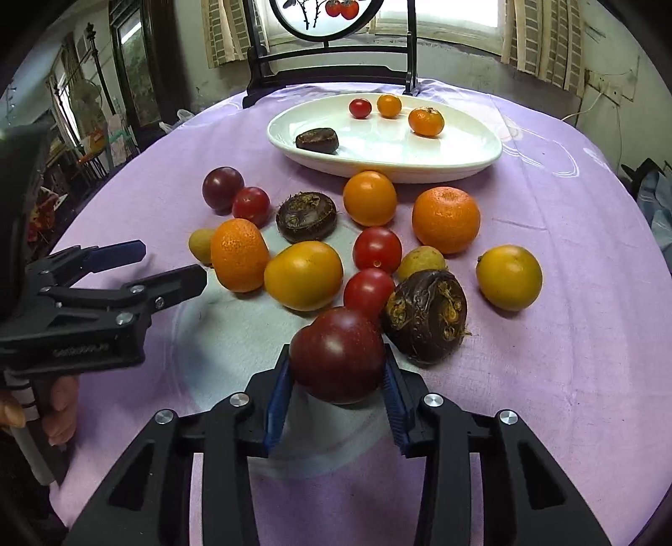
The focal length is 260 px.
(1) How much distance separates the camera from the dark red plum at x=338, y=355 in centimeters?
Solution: 9.4
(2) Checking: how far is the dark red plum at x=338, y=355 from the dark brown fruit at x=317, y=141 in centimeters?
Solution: 20.2
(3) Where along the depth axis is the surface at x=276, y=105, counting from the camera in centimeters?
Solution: 38.3
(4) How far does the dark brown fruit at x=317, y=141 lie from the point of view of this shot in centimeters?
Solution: 21.5
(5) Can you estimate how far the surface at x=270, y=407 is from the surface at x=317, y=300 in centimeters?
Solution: 6.5
